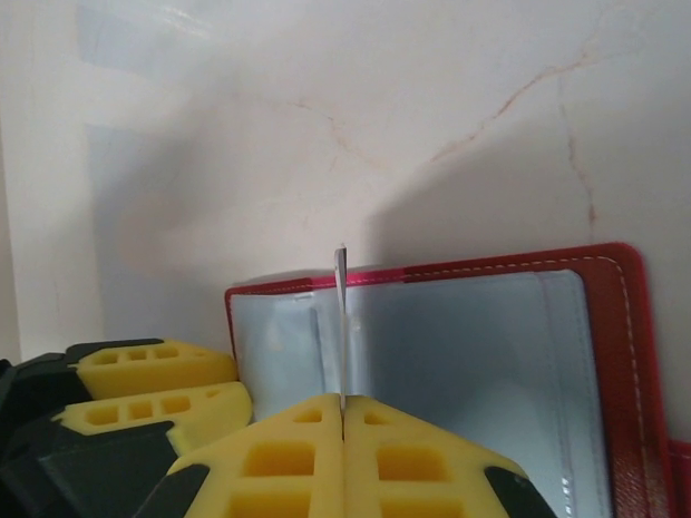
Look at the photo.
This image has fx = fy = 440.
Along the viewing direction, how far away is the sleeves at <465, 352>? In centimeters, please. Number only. 12
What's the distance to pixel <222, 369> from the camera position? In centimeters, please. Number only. 19
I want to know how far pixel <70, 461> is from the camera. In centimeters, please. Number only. 13
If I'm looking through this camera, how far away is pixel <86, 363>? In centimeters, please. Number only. 18
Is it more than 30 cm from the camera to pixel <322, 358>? Nope
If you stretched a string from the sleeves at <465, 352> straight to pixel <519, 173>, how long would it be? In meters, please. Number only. 0.05
